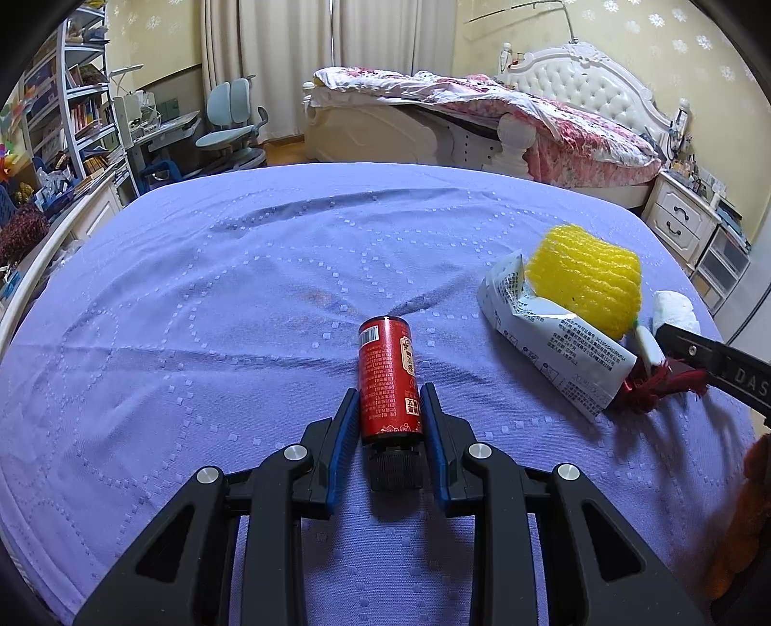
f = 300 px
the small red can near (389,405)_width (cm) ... 2.2
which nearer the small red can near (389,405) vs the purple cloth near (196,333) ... small red can
